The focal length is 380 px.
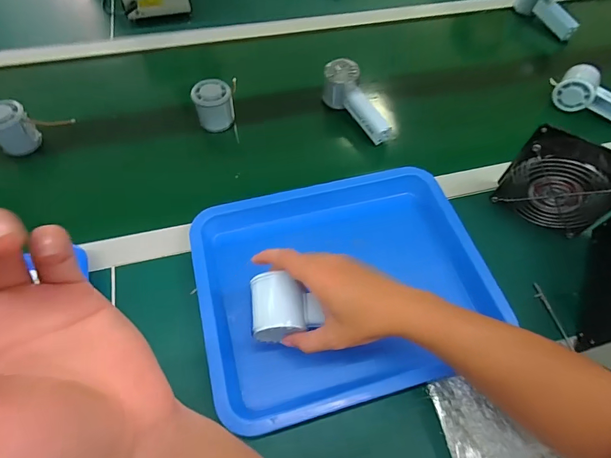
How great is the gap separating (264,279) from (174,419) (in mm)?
211

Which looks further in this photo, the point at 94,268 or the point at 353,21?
the point at 353,21

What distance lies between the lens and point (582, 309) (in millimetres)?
468

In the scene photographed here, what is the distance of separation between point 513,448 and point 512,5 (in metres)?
0.89

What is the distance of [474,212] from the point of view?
1.820 feet

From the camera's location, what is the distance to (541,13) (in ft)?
2.64

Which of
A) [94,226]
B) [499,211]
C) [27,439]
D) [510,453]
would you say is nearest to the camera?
[27,439]

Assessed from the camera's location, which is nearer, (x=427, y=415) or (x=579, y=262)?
(x=427, y=415)

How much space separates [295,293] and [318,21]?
0.63 m

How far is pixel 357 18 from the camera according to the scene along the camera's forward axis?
30.65 inches

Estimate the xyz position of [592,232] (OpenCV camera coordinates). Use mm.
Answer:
(378, 5, 500)

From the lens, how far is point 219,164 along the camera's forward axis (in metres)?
0.91

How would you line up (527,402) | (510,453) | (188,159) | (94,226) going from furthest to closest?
1. (188,159)
2. (94,226)
3. (510,453)
4. (527,402)

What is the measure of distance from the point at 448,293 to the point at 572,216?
0.19 meters

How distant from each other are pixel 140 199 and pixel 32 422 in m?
0.76

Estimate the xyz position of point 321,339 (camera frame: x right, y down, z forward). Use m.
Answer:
(0.015, 0.102, 0.350)

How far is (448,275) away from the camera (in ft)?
1.55

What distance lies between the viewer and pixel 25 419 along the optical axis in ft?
0.39

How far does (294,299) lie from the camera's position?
380 mm

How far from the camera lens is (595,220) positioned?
473 mm

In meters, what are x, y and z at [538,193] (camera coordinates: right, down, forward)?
(0.296, -0.045, 0.483)

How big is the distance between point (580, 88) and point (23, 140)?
0.87 meters

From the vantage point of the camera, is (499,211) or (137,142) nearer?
(499,211)
